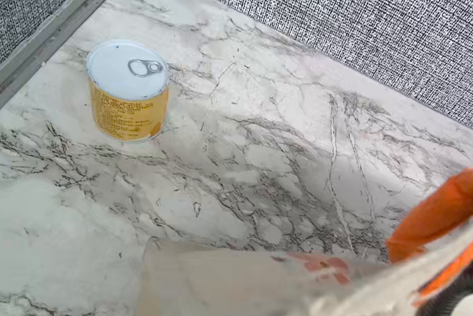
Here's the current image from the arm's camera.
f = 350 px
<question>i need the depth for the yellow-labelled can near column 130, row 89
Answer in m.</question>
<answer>0.324 m</answer>
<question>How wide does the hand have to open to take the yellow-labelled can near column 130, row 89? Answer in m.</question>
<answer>0.070 m</answer>
